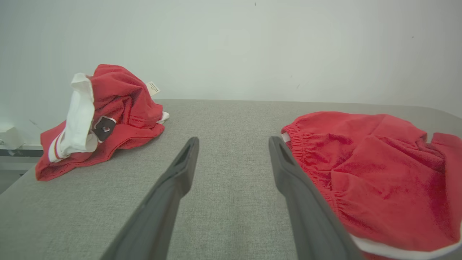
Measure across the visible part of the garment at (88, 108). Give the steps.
Physical size ≈ 12.3 cm
Edges: (75, 74), (107, 159)
Size in the image = √((107 - 75)² + (159 - 74)²) = 91 px
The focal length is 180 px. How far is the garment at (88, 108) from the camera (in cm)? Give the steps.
Depth = focal length × physical size / size in the image = 180 × 12.3 / 91 = 24.3 cm
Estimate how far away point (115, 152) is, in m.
0.279
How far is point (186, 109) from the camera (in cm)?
41.5
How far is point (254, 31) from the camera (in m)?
0.545
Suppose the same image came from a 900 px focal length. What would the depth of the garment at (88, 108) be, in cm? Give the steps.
Depth = focal length × physical size / size in the image = 900 × 12.3 / 91 = 121.6 cm
